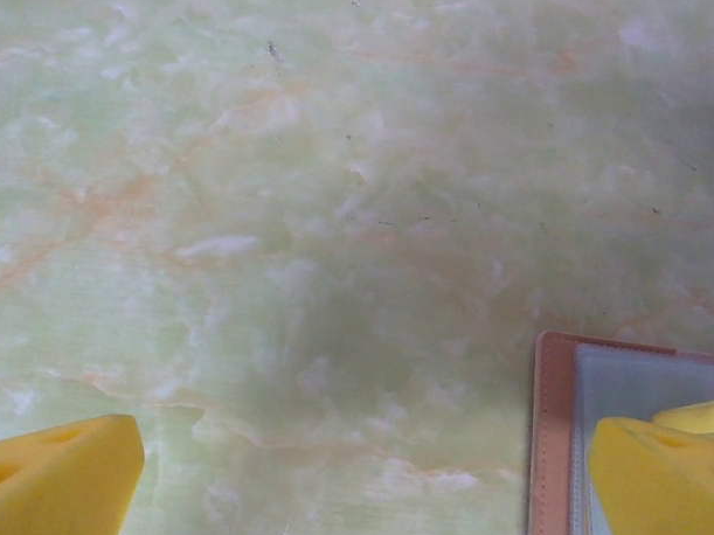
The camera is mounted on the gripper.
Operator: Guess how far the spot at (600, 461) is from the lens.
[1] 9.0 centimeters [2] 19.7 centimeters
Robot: 1
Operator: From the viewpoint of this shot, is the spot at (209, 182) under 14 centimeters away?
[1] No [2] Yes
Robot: 1
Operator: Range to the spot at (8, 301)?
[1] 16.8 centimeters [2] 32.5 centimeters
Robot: 1
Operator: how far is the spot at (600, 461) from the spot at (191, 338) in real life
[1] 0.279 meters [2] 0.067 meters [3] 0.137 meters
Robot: 3
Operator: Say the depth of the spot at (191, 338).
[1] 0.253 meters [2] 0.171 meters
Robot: 2
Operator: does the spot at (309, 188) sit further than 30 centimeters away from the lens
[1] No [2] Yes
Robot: 1
